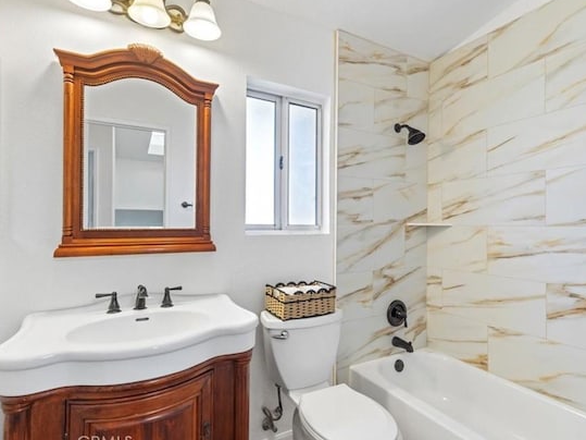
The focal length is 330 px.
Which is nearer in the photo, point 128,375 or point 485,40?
point 128,375

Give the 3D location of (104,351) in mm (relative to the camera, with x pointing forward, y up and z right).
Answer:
(948, -377, -541)

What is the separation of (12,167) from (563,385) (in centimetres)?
267

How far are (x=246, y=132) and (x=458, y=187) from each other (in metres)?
1.42

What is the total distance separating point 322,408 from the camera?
4.79 ft

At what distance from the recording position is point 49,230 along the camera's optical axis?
131 cm

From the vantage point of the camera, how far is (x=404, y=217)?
228 cm

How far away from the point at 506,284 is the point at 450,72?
4.61ft

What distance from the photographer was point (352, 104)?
2045 millimetres

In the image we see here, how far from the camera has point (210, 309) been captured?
4.61ft

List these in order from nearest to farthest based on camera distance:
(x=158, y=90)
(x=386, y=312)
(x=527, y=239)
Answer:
1. (x=158, y=90)
2. (x=527, y=239)
3. (x=386, y=312)

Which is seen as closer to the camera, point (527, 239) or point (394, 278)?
point (527, 239)

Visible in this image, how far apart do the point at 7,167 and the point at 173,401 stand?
3.49 ft

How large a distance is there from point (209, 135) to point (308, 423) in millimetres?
1352

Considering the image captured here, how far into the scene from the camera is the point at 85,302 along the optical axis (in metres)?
1.37

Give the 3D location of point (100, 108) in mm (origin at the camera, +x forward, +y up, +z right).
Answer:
(1405, 475, -821)

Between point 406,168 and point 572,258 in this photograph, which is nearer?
point 572,258

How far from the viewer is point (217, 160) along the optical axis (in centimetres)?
166

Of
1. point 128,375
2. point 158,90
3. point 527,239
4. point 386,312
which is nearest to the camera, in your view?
point 128,375

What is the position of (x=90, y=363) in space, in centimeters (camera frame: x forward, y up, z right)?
(95, -41, -59)

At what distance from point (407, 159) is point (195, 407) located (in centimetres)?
192

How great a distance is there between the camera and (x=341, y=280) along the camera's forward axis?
2.00 meters

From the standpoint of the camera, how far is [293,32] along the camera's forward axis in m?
1.87
